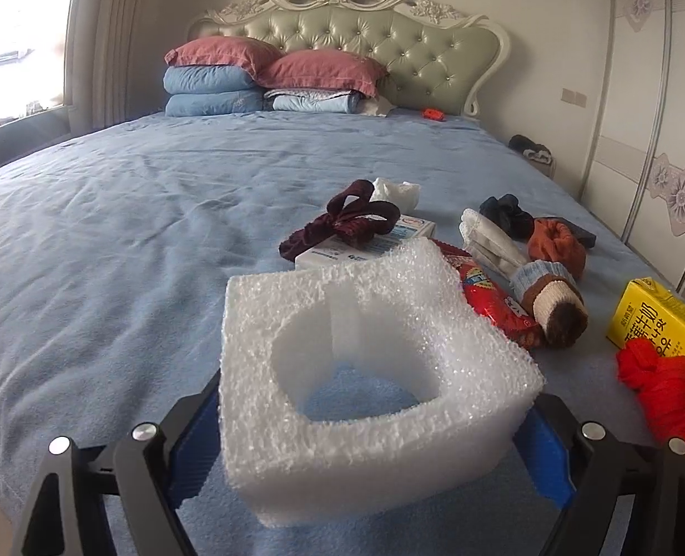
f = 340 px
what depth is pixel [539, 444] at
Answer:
It's roughly 2.9 inches from the lens.
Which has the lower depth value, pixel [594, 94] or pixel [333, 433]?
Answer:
The nearer one is pixel [333, 433].
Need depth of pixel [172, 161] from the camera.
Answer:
Roughly 23.9 inches from the viewpoint.
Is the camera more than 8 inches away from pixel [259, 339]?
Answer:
no
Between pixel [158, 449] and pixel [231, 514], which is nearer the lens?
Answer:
Pixel [158, 449], it seems.
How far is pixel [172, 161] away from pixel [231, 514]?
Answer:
Somewhere around 26.4 inches.
